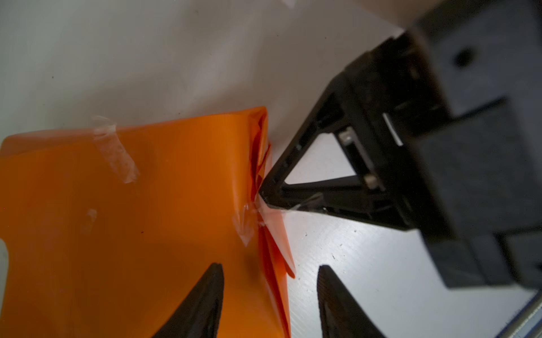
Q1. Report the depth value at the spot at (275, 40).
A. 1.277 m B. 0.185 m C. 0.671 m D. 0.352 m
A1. B

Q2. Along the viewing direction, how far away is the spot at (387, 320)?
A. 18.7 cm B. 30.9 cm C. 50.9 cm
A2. A

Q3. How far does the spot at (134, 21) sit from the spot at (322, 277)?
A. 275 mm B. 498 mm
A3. A

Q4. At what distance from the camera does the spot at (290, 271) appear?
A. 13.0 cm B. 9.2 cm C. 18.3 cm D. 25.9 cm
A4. C

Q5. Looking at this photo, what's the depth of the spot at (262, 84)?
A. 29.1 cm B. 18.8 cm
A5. B

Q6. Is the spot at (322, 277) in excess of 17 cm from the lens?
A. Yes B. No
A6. B

